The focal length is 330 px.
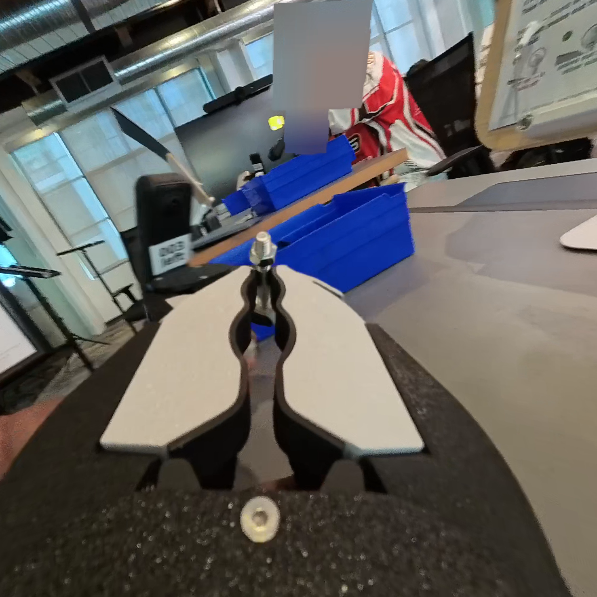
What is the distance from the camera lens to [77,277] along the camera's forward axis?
4.242 meters

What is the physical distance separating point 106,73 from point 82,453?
4857 mm

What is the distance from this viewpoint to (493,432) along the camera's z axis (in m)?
0.209

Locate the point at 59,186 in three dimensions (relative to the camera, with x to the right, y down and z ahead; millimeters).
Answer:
(-3329, -1564, 4158)

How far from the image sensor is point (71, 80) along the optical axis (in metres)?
3.391

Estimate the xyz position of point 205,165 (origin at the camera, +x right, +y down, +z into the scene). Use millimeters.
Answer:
(-1111, -1572, 3705)

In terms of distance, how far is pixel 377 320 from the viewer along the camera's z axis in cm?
37.3

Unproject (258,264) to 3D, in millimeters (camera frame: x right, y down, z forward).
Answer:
(-16, -13, 124)

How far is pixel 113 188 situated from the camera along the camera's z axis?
4.406 metres

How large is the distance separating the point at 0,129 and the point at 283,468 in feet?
17.623

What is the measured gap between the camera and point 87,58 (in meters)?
3.456

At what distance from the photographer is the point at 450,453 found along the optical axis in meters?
0.066

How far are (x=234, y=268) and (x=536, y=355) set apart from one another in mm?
234

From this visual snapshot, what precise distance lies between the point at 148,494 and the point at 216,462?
0.075 ft

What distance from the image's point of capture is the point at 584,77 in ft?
0.897

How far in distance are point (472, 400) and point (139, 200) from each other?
277mm

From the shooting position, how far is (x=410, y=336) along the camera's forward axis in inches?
12.79
